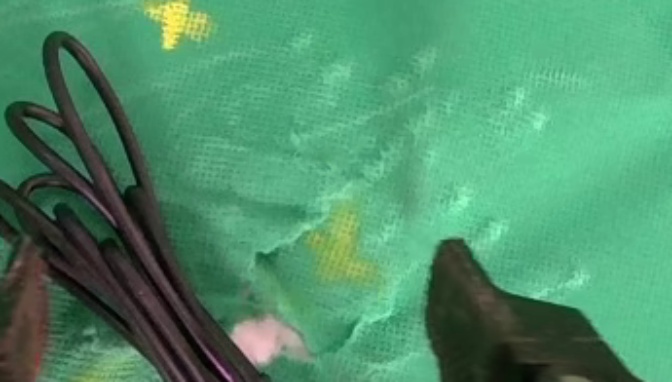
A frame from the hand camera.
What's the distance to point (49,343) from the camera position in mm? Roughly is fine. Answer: 170
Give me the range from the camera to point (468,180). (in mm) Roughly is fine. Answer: 204
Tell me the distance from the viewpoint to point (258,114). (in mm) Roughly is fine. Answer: 191
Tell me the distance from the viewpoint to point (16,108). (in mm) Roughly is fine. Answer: 173
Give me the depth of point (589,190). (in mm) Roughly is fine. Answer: 213
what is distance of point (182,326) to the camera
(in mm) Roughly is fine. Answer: 172
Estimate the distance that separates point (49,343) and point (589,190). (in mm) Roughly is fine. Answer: 129
